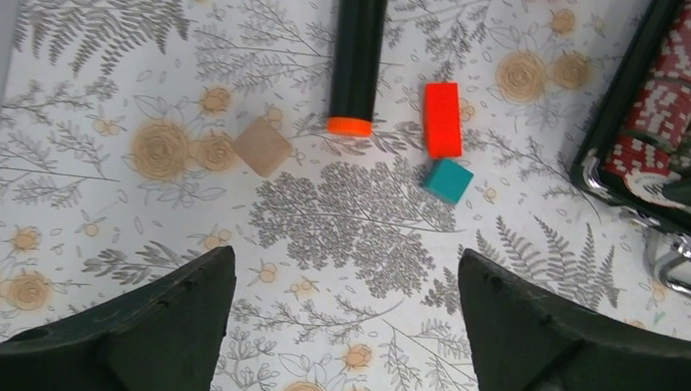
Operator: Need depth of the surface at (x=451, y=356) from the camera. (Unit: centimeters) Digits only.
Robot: 33.0
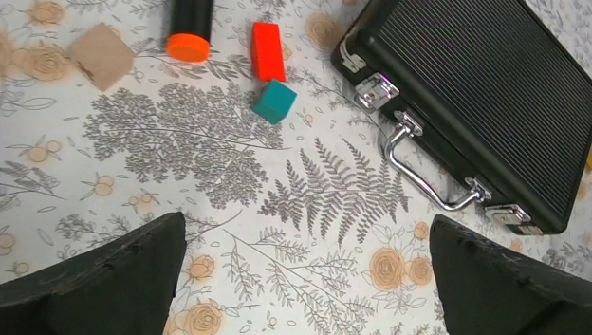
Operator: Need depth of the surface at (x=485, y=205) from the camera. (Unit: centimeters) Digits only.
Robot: 43.3
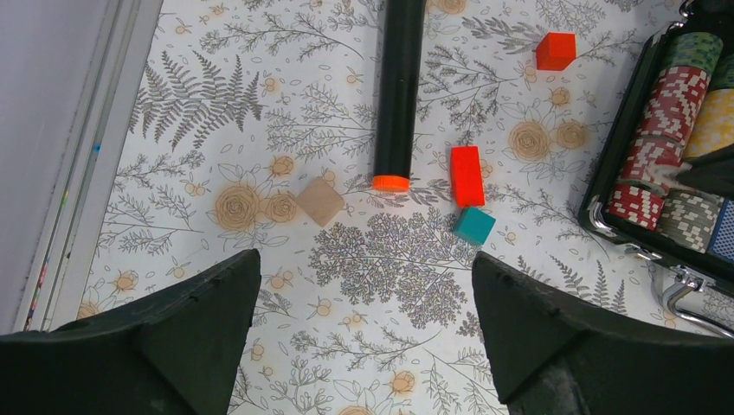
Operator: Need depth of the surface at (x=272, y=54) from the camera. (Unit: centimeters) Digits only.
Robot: 36.2
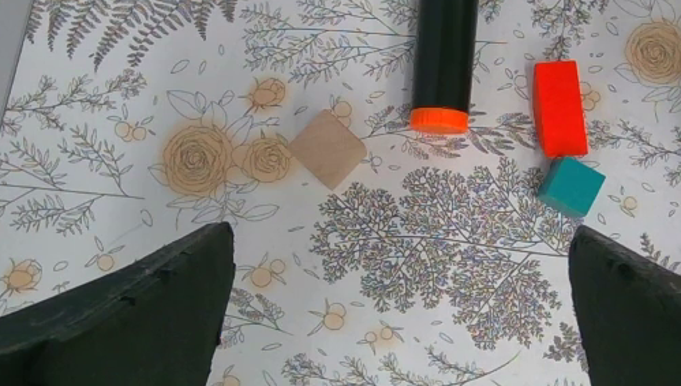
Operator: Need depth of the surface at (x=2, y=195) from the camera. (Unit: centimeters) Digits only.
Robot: 36.2
